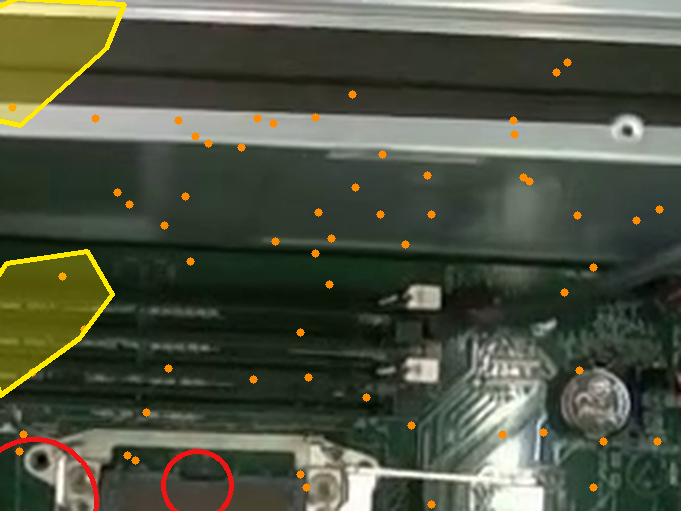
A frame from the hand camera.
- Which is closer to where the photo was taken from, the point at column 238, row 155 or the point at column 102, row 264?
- the point at column 238, row 155
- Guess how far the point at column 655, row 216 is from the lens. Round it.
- 25 centimeters
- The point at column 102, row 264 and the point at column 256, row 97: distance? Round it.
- 15 centimeters
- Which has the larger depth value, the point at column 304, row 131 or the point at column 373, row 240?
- the point at column 373, row 240
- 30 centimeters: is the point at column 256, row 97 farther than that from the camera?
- nope
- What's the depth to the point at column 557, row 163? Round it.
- 18 centimeters
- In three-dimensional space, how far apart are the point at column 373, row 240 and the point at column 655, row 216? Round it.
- 8 centimeters
